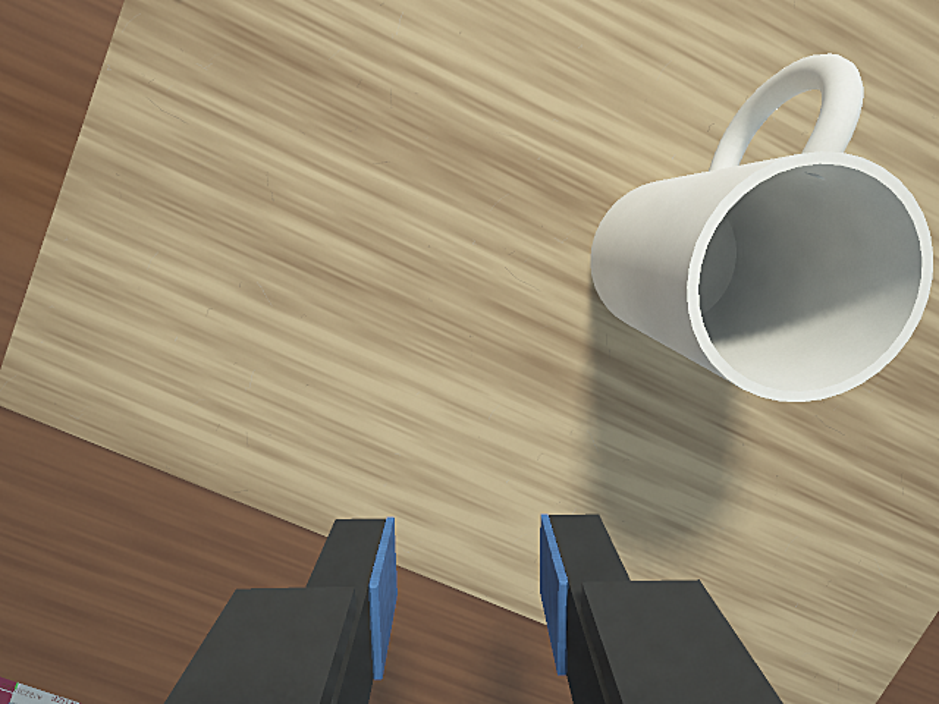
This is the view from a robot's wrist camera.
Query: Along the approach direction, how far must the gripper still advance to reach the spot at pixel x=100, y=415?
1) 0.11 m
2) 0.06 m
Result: 1
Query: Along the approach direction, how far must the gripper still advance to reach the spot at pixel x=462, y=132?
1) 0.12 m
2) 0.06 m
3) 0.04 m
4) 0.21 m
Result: 1
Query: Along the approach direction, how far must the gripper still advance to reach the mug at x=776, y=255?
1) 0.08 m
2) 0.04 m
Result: 1
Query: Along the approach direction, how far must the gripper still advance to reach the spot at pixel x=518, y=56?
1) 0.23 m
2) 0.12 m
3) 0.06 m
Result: 2
